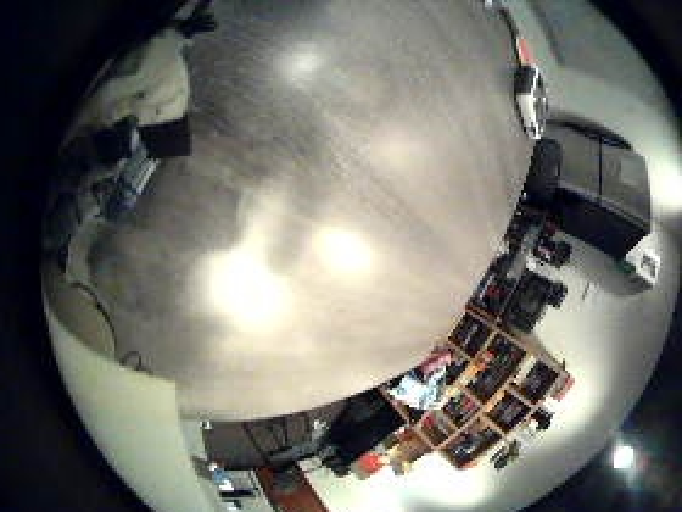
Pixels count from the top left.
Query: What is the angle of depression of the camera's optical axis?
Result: 54°
